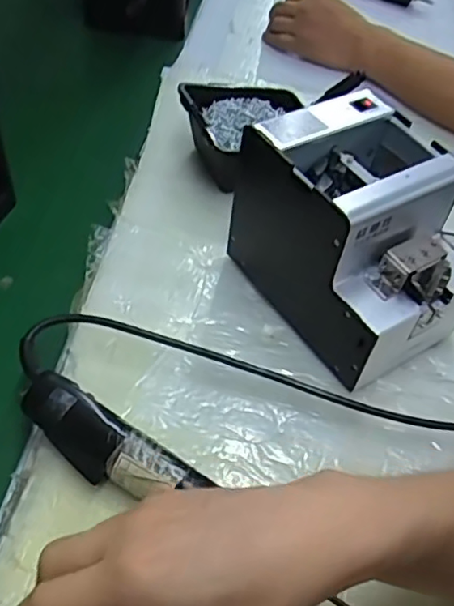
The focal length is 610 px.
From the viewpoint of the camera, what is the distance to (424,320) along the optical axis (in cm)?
46.9

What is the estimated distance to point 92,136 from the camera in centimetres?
150.8

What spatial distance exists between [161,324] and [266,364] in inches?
3.75

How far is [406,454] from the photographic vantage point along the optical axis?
1.506 feet

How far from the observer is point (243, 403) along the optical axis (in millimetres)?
474

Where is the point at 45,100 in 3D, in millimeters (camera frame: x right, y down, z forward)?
(-409, -454, 1454)

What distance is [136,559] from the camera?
9.52 inches

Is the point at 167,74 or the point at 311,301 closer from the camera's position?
the point at 311,301

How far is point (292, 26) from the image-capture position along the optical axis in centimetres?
83.8

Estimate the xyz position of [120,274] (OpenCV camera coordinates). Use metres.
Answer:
(-0.093, -0.024, 0.546)

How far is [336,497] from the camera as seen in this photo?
27.3 centimetres

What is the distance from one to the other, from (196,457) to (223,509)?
18.0cm

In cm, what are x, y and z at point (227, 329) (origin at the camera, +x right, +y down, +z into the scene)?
(0.1, 2.3, 52.6)

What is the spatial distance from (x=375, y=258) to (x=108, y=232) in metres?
0.25

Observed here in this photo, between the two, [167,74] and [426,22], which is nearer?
[167,74]

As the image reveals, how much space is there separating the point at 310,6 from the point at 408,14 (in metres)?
0.27

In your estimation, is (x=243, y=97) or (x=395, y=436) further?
(x=243, y=97)

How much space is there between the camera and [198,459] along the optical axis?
17.25 inches

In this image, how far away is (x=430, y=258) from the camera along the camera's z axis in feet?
1.51

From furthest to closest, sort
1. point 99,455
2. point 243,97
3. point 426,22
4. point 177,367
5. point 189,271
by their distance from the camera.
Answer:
point 426,22 > point 243,97 > point 189,271 > point 177,367 > point 99,455

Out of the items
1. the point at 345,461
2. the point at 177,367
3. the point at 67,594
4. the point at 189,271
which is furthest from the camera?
the point at 189,271

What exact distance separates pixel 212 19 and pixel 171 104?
9.76 inches

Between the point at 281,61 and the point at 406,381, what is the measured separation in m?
0.51
